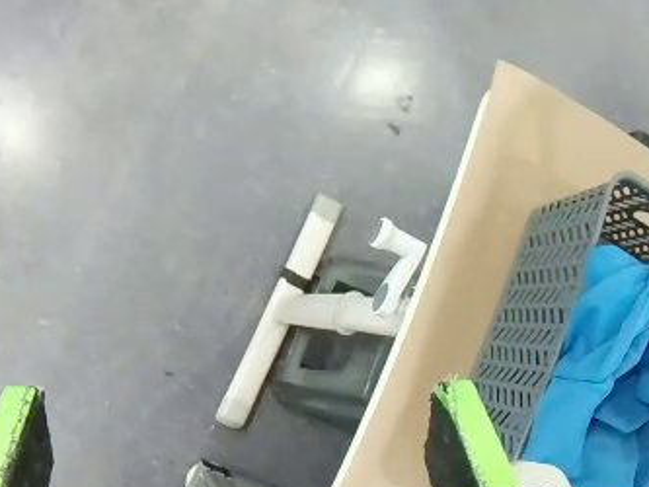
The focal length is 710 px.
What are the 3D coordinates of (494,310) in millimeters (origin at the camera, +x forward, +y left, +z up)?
(629, -154, -62)

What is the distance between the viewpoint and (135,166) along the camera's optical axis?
4.534 feet

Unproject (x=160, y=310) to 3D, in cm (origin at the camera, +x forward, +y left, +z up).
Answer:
(138.2, 32.2, -13.7)

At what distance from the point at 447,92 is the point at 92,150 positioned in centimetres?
80.8

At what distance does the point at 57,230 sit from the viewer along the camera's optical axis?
132.8 cm

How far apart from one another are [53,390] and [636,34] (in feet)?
5.678

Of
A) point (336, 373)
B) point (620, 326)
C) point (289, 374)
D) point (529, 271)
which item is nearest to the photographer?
point (620, 326)

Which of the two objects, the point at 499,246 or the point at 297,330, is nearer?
the point at 499,246

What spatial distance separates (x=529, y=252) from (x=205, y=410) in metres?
0.943

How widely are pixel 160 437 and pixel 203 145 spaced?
23.76 inches

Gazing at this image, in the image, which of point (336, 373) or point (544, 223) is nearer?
point (544, 223)

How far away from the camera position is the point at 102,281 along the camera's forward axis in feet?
4.429

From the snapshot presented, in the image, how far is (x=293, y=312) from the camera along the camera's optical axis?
4.491 ft

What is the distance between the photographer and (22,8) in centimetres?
132.7

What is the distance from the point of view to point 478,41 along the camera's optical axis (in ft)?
5.385

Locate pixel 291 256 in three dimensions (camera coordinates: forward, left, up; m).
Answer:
(1.449, 0.066, -0.026)

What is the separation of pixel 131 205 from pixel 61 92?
27.5 cm

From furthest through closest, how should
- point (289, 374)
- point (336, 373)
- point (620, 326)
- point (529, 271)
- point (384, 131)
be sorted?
point (384, 131) → point (289, 374) → point (336, 373) → point (529, 271) → point (620, 326)

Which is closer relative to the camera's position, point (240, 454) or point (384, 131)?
point (240, 454)

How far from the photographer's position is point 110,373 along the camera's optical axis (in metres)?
1.344

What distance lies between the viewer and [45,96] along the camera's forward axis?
1.334 m

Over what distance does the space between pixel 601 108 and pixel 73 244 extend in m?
1.336

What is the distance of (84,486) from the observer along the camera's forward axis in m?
1.316
